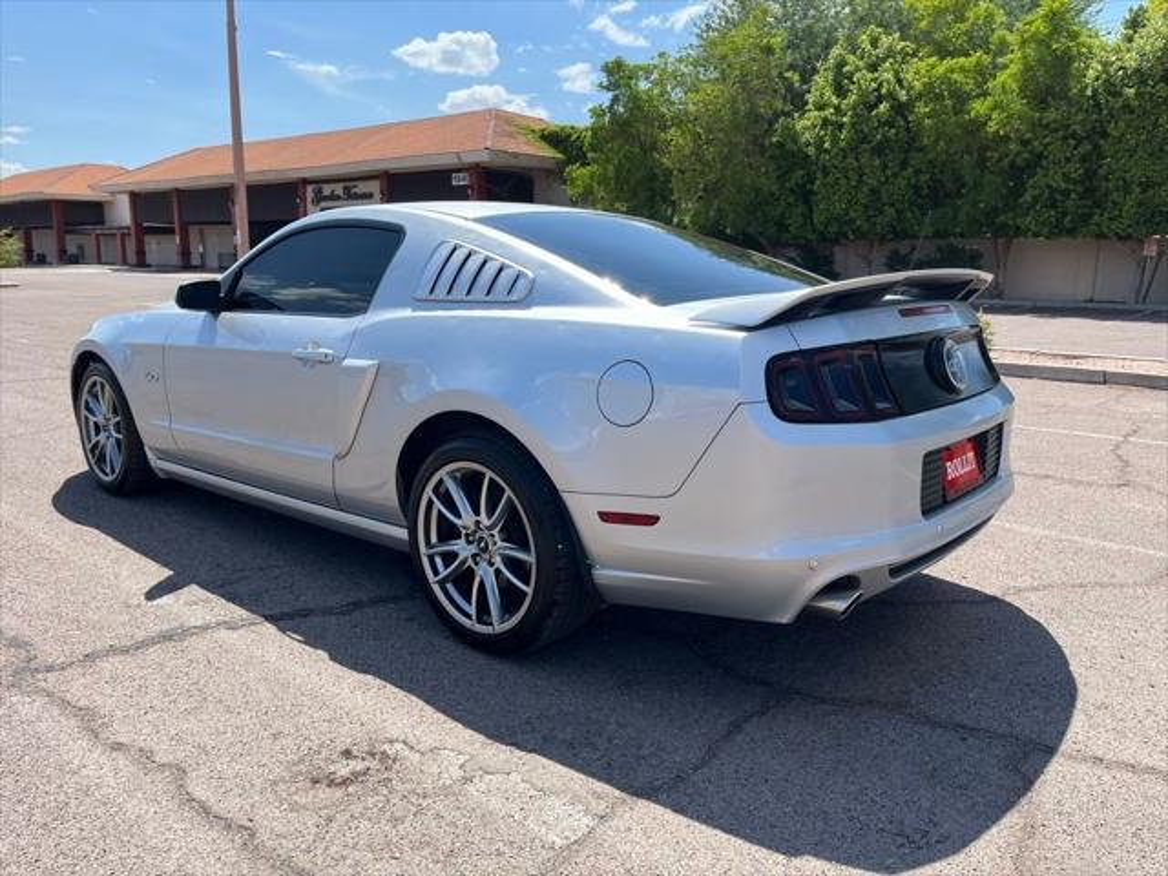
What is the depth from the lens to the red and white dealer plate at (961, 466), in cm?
323.0
